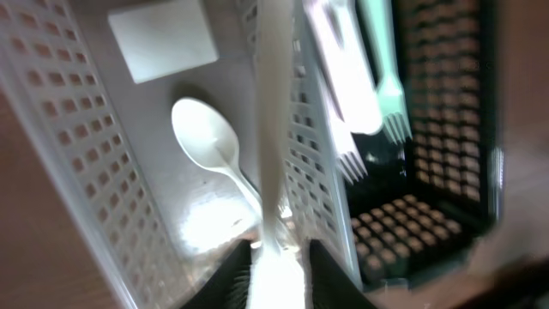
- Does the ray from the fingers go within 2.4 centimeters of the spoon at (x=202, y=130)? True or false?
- False.
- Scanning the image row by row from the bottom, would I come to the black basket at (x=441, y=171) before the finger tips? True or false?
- False.
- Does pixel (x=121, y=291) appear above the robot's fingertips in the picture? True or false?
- False.
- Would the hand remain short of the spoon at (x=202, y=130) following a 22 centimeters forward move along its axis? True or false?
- False.
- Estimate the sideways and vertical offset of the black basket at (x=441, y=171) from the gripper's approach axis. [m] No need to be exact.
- The gripper should go 0.14 meters to the right and 0.04 meters down.
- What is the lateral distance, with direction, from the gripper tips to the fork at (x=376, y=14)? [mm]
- Close to 79 millimeters to the right.
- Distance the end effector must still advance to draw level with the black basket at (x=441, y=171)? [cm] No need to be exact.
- 13 centimeters along the approach axis.
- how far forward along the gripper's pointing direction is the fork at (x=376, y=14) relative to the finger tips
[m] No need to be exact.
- About 0.17 meters, forward only.
